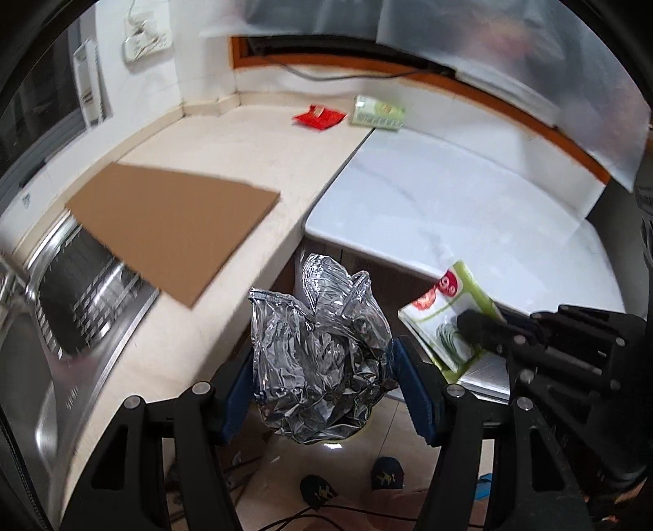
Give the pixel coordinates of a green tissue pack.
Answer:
[379, 112]

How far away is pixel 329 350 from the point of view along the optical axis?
0.304 feet

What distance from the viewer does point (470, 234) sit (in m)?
0.276

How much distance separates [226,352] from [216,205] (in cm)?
16.9

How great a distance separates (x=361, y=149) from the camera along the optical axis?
0.384 metres

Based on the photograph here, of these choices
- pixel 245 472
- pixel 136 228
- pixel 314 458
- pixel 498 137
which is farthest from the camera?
pixel 314 458

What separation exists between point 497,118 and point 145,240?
2.094ft

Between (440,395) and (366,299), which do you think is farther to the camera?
(366,299)

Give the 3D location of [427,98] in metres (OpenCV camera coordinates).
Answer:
(0.210, -0.364, 0.390)

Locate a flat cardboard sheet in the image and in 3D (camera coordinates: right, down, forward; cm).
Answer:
[175, 233], at (-16.9, -4.8, 24.6)

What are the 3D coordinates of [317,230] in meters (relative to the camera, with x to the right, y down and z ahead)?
(-0.008, -0.049, 0.266)

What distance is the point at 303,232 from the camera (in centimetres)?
27.2

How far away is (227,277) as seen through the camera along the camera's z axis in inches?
8.77

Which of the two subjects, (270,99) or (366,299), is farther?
(270,99)

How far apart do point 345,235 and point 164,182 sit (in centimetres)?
29.1

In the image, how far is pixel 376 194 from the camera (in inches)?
12.11

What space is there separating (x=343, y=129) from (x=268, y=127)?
15.1cm

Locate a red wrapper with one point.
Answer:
(318,117)

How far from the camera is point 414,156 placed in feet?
1.261

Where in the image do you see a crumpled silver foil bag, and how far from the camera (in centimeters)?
(318,360), 9.2 centimeters

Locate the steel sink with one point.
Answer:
(52,368)

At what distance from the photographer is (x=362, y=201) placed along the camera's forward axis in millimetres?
298
